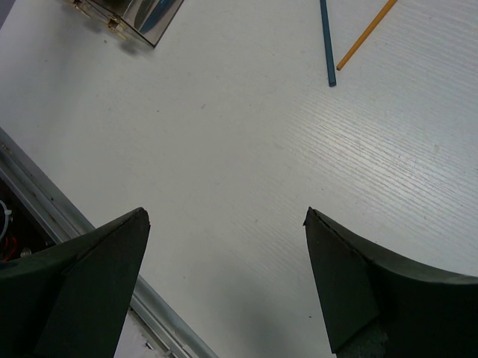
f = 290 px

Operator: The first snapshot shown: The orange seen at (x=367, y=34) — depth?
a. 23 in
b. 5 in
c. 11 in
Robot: c
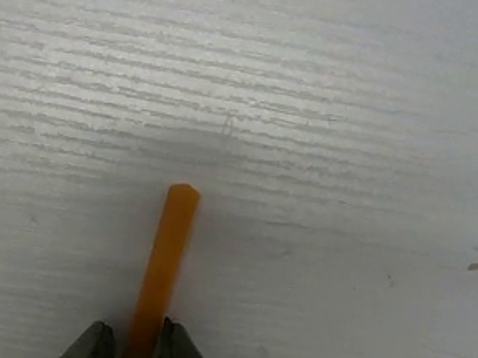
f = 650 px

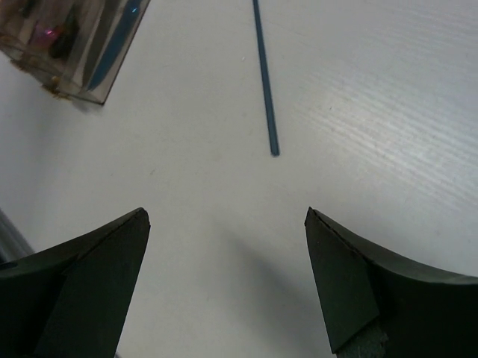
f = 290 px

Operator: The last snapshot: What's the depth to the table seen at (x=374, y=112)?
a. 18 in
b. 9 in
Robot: b
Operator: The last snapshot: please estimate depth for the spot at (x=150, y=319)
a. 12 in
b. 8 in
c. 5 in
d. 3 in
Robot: a
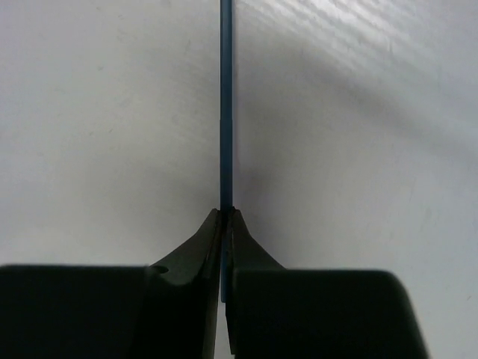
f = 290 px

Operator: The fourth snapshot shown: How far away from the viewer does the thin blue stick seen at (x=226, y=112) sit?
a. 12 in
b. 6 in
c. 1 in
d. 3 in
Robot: b
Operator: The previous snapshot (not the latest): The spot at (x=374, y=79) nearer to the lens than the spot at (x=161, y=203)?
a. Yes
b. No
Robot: a
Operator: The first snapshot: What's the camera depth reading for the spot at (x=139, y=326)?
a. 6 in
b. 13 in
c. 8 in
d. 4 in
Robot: b
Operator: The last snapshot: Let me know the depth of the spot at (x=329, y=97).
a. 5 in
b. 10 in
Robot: a
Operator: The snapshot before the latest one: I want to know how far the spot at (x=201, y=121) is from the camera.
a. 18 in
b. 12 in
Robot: b
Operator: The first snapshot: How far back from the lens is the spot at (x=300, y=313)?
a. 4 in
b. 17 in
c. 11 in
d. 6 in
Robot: c
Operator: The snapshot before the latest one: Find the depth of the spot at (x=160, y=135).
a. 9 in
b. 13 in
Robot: b
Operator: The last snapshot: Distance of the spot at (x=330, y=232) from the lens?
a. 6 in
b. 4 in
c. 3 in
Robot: a
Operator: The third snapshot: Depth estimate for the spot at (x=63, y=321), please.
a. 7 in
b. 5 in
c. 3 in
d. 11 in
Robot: c
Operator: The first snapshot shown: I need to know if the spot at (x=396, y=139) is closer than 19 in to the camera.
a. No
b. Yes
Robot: b
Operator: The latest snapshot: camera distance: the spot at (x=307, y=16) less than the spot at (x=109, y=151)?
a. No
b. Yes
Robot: b
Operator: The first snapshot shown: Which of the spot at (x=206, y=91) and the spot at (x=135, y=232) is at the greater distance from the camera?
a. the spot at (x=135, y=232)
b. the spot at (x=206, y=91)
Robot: b
